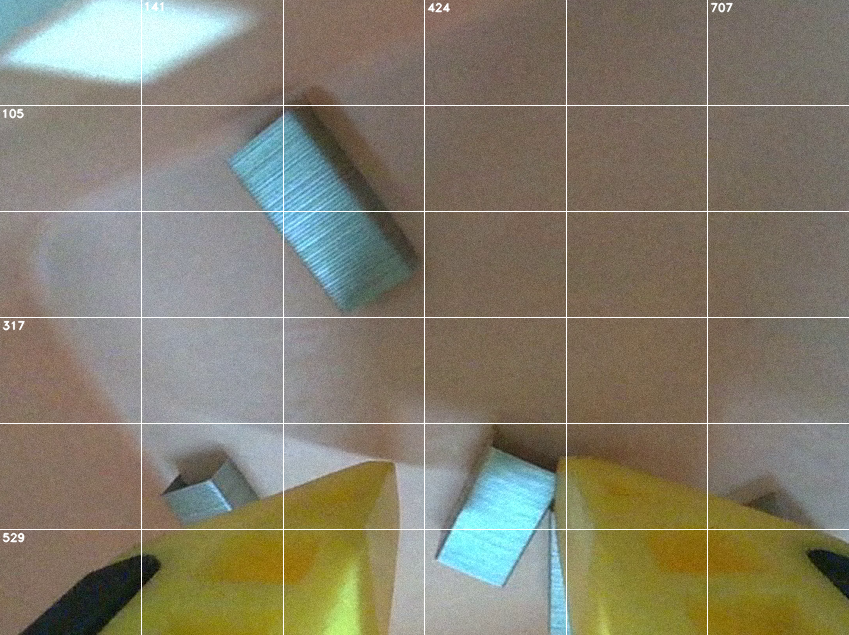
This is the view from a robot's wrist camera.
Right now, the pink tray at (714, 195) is 5.5 centimetres from the gripper tips.
